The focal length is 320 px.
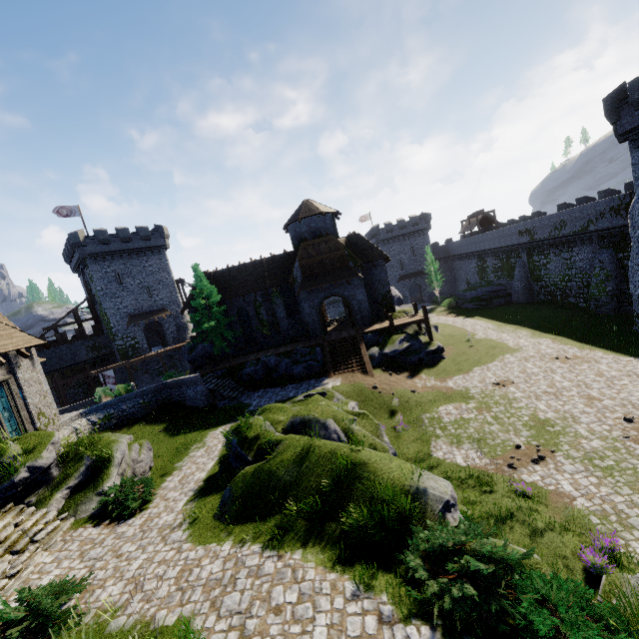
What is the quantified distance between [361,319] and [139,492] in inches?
859

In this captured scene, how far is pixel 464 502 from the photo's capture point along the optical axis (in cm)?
1160

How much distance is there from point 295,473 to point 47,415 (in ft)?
57.2

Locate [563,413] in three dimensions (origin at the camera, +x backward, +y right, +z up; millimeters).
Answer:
(-15867, 12124, -4686)

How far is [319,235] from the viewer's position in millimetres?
32656

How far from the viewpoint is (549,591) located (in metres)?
5.98

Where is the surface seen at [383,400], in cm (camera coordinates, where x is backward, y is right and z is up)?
(-2095, 422, -534)

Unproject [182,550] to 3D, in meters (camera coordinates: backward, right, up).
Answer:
(-9.31, -4.00, -6.74)

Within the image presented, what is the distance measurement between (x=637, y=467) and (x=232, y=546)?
46.7ft

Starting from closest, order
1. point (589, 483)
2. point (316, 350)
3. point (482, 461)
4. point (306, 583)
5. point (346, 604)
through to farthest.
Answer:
point (346, 604), point (306, 583), point (589, 483), point (482, 461), point (316, 350)

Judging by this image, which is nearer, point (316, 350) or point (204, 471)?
point (204, 471)

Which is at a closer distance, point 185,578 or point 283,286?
point 185,578

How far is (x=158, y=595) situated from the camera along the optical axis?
25.8ft

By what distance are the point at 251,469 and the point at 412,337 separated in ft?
65.0

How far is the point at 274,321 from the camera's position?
33.7 metres

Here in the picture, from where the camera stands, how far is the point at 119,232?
1666 inches

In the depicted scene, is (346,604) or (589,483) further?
(589,483)

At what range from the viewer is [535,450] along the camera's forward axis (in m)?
13.8

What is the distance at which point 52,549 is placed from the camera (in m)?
10.6

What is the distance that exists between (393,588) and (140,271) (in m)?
47.9

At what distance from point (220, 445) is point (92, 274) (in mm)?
36065

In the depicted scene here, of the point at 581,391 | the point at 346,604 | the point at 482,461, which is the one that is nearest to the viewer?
the point at 346,604

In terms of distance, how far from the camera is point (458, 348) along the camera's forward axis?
29078 millimetres
